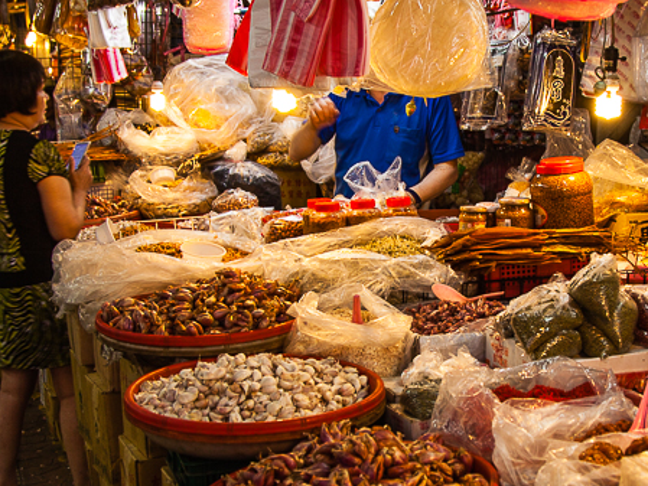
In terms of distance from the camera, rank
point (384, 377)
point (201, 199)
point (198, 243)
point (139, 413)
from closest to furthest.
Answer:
1. point (139, 413)
2. point (384, 377)
3. point (198, 243)
4. point (201, 199)

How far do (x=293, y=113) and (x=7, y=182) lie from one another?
310 cm

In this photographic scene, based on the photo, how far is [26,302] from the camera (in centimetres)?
434

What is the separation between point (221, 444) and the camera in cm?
257

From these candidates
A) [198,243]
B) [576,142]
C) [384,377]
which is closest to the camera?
[384,377]

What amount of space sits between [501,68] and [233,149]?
95.6 inches

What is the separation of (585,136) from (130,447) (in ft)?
11.6

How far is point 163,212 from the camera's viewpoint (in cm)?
639

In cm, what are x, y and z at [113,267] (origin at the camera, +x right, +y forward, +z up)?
(-87, 397, -10)

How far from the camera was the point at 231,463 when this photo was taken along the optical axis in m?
2.69

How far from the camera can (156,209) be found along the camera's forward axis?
641 cm

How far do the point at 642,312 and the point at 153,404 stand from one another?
162cm

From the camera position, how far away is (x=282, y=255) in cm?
436

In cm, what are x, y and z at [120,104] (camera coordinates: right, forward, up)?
(-210, 1002, 144)

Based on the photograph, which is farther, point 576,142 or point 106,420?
point 576,142

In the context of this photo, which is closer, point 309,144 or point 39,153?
point 39,153

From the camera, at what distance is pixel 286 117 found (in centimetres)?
749

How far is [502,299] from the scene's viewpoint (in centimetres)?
360

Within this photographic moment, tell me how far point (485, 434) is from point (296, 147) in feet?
14.4

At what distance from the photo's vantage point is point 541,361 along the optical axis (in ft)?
9.18

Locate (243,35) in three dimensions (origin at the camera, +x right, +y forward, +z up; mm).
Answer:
(-386, 4658, 1011)

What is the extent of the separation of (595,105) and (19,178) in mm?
3138
